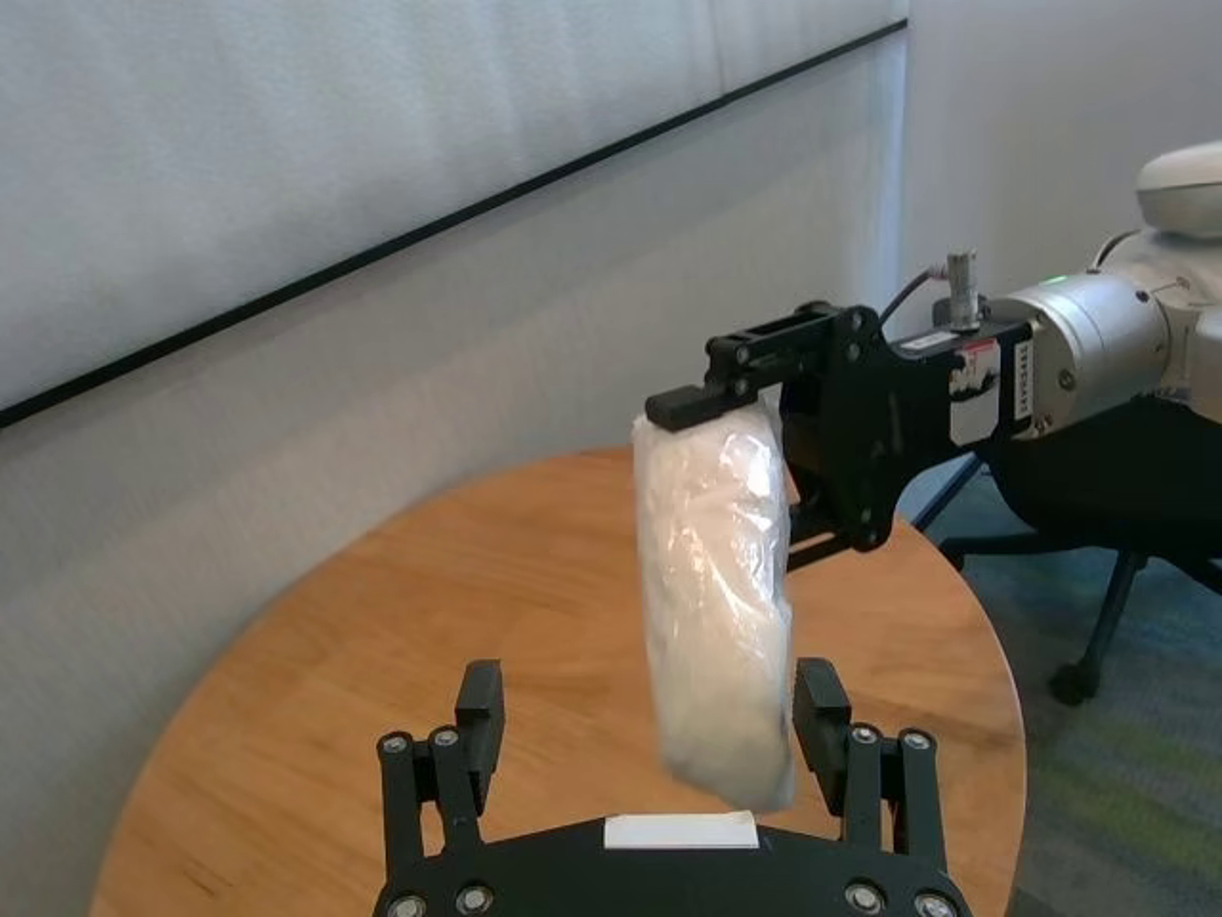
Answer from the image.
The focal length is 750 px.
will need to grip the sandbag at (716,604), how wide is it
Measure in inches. The sandbag at (716,604): about 1.5 inches.
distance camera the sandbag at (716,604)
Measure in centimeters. 19.0 centimeters, roughly.
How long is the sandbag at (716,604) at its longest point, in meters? 0.104 meters end to end.
